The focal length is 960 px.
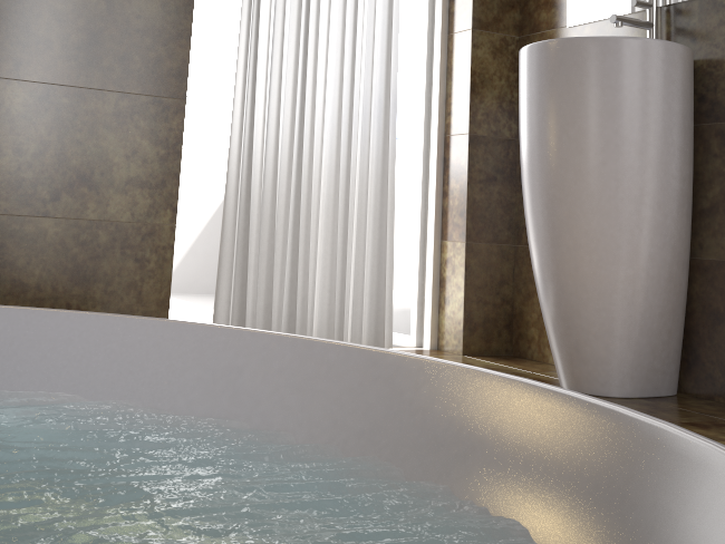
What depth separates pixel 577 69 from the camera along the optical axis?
8.11 ft

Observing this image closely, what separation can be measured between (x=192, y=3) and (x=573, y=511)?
2.06 m

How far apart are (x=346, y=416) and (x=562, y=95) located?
4.55ft

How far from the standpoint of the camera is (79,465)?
119 cm

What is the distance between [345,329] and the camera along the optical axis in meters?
2.99

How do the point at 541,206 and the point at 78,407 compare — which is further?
the point at 541,206

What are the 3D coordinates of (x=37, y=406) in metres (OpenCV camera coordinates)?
(-0.47, 0.19, 1.45)

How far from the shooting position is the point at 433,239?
11.0 feet

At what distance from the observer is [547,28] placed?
3.19 metres

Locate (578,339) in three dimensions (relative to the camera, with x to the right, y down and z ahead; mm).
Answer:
(542, 158, 2584)

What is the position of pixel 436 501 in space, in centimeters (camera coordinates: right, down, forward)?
(8, 25, 117)

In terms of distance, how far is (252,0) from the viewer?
278 cm

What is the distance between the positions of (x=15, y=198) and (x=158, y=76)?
0.52 meters

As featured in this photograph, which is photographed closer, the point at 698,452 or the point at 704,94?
the point at 698,452

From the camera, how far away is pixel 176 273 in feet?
17.5

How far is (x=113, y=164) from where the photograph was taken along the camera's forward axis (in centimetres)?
263

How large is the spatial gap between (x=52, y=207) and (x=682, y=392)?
5.72 ft

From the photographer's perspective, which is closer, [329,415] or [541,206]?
[329,415]

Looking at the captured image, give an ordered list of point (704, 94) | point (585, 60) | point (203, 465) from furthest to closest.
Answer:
1. point (704, 94)
2. point (585, 60)
3. point (203, 465)

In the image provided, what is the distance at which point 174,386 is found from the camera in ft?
5.08

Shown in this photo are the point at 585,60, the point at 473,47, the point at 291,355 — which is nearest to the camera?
the point at 291,355

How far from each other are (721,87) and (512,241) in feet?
3.10

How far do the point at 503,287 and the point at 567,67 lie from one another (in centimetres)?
102
